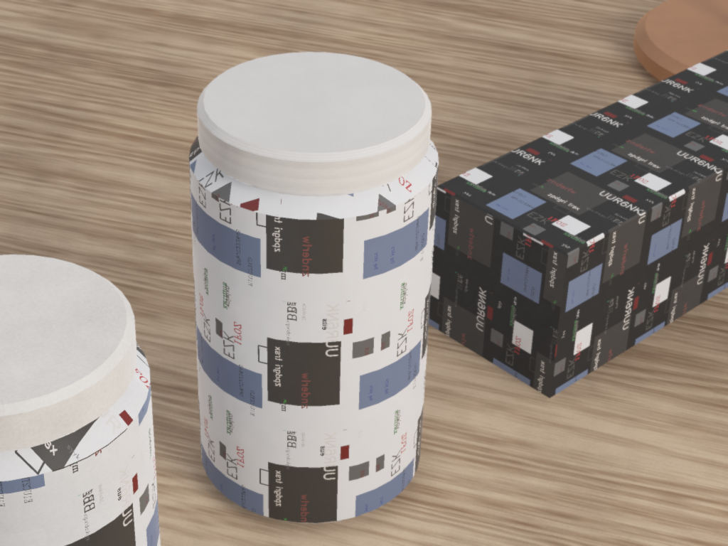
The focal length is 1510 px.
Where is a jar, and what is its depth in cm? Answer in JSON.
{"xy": [312, 282], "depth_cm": 46.8}
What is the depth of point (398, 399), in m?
0.510
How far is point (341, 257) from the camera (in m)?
0.464
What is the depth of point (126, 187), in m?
0.723
